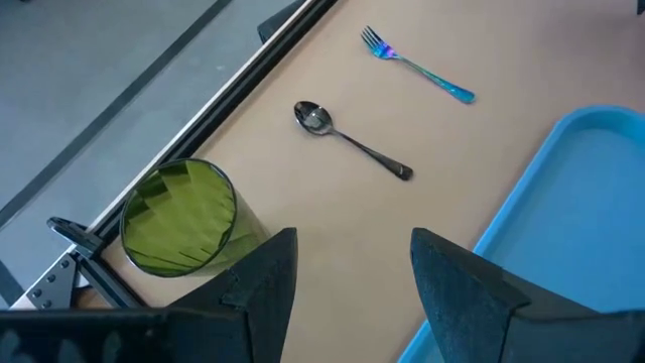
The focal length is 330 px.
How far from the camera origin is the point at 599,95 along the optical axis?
402mm

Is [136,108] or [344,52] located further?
[136,108]

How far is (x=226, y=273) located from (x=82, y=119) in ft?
6.793

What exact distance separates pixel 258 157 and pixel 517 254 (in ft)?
1.072

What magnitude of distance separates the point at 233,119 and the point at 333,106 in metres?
0.142

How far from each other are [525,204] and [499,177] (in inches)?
1.59

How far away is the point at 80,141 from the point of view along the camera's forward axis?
163.4cm

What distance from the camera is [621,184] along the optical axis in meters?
0.359

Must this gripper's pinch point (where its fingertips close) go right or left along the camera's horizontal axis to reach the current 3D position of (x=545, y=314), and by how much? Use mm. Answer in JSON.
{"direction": "right", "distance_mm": 28}

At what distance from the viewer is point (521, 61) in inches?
16.99

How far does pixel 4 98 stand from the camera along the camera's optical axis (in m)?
1.804

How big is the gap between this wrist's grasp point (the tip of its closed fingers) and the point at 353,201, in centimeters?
28.9

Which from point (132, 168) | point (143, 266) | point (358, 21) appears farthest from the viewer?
point (132, 168)

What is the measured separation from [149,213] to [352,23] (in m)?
0.391

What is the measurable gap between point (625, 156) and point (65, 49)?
2.517m

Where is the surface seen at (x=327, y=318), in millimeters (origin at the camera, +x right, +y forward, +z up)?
(2, 357, -146)

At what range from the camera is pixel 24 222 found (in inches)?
59.33

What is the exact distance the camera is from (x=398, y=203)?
1.278ft

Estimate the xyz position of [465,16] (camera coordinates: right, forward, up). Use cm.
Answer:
(20.2, 46.7, 24.3)

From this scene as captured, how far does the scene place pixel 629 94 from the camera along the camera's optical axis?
15.60 inches

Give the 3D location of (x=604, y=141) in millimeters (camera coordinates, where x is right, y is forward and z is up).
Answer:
(326, 378, 50)

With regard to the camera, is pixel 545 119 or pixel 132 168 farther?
pixel 132 168

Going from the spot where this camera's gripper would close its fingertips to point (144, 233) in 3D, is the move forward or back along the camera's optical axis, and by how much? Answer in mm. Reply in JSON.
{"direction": "forward", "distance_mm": 158}

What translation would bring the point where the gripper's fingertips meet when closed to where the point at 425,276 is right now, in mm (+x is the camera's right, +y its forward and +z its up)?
(19, -16, -7)

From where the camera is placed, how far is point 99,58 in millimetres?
1824

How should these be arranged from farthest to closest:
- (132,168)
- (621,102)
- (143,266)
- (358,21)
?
(132,168) → (358,21) → (621,102) → (143,266)

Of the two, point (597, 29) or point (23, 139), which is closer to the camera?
point (597, 29)
